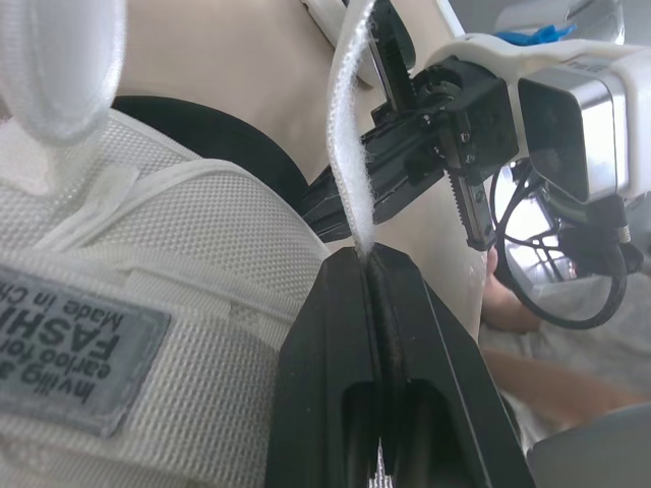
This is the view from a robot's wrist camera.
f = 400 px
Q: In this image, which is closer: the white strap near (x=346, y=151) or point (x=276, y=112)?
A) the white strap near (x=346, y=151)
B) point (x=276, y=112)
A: A
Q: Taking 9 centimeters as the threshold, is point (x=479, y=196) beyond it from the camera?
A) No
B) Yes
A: B
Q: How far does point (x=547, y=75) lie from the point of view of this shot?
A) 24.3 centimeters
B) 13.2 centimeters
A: B
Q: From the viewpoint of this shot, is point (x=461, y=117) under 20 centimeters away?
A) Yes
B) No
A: A
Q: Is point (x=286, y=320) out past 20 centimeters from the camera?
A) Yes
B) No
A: B
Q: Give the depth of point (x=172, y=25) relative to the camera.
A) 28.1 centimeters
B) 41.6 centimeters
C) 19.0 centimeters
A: C
